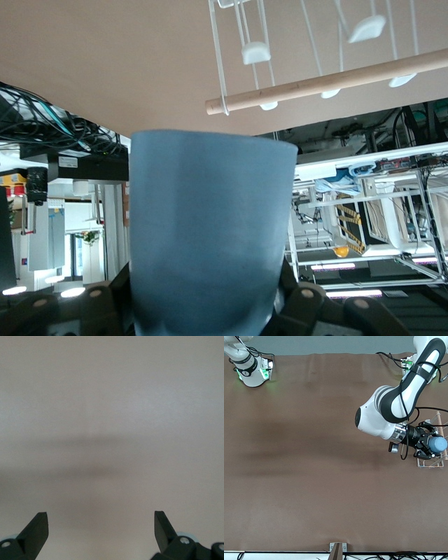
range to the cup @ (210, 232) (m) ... 0.10
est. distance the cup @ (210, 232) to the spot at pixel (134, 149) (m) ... 0.05
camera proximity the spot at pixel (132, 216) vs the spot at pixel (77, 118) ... spot at pixel (132, 216)
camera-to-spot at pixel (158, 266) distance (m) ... 0.11
